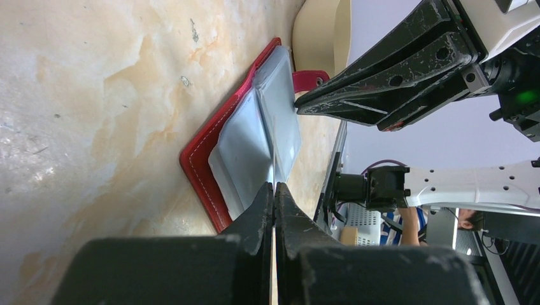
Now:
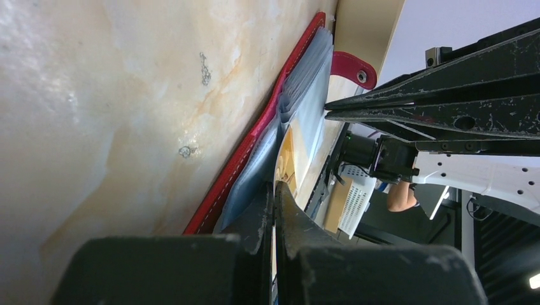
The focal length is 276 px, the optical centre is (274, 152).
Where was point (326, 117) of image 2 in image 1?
[297, 112]
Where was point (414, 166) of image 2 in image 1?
[405, 187]
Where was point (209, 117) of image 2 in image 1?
[199, 66]
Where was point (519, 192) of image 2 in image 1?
[505, 188]
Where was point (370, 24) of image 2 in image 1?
[317, 47]
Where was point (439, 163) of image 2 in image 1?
[426, 179]
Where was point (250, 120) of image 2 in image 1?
[231, 90]
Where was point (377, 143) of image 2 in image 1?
[367, 178]
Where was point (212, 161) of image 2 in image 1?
[205, 101]
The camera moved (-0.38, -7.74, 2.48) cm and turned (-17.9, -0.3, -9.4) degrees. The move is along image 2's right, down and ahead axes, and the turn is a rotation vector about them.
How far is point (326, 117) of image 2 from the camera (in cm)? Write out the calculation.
Match in image 1: (297, 112)
Lens distortion: small
Without the rotation = (297, 112) rotated by (17.9, 0.3, 9.4) degrees = (315, 22)
Parallax in y = 22 - 117 = -95 px
Pixels from centre = 22 - 152 = -130 px
Depth = (focal length * move down - pixels from centre * move ahead) / parallax = (276 * (-7.74) - (-130) * 2.48) / (-95) = (-2136.24 - (-322.4)) / (-95) = -1813.84 / (-95) = 19.1 cm
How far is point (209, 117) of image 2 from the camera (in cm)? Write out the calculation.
Match in image 1: (199, 66)
Lens distortion: small
Without the rotation = (199, 66) rotated by (17.9, 0.3, 9.4) degrees = (213, -56)
Parallax in y = -56 - 117 = -173 px
Pixels from centre = -56 - 152 = -208 px
Depth = (focal length * move down - pixels from centre * move ahead) / parallax = (276 * (-7.74) - (-208) * 2.48) / (-173) = (-2136.24 - (-515.84)) / (-173) = -1620.4 / (-173) = 9.4 cm
